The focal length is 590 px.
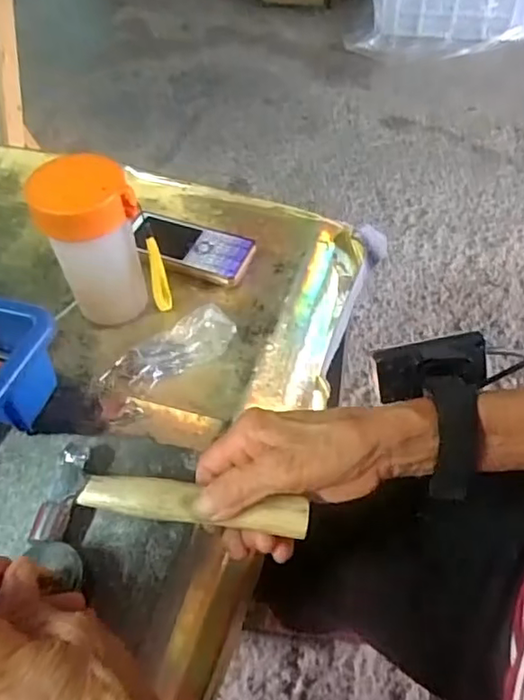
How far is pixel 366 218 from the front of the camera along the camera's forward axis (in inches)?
56.19

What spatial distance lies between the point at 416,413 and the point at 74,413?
267 mm

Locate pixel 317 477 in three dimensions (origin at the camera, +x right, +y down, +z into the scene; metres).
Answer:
(0.029, 0.066, 0.305)

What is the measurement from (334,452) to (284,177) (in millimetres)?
1322

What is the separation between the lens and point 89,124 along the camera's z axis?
5.411 ft

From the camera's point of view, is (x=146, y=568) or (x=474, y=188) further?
(x=474, y=188)

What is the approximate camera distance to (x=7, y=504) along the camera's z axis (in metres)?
0.35

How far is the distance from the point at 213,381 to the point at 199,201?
221 millimetres

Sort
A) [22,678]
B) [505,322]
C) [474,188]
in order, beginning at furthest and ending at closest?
[474,188] → [505,322] → [22,678]

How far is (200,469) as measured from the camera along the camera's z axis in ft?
1.16

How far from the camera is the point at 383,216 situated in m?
1.42

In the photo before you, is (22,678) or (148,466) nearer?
(22,678)

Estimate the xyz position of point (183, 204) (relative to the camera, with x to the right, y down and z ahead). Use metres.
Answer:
(-0.081, -0.149, 0.605)

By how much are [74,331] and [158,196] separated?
0.593ft

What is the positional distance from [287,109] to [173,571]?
1.63 metres

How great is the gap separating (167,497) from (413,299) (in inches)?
39.96

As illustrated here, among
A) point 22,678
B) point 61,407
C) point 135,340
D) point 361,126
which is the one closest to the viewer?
point 22,678

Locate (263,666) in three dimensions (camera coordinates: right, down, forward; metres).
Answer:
(0.002, 0.443, 0.836)

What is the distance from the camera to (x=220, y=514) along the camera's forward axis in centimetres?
32.0

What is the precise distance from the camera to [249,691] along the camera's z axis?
81.6cm

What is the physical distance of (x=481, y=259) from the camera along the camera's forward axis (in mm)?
1319

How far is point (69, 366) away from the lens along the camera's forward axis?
18.97 inches

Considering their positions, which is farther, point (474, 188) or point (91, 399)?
point (474, 188)
